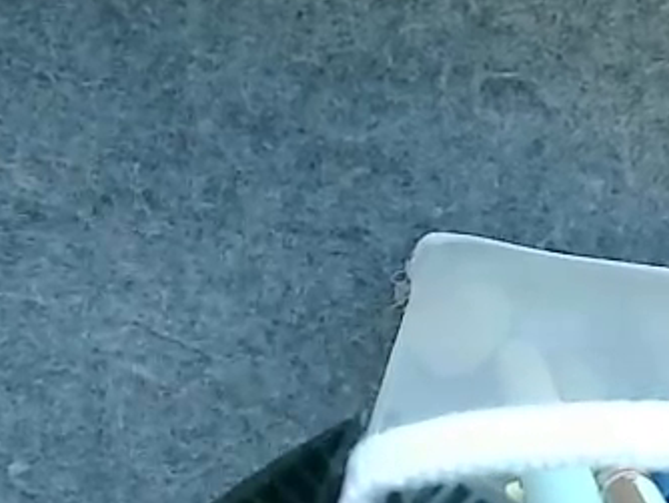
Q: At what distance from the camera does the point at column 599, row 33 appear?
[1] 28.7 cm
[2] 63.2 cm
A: [1] 28.7 cm
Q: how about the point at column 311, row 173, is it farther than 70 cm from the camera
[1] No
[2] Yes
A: [1] No
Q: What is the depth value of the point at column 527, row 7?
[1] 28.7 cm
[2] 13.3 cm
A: [1] 28.7 cm
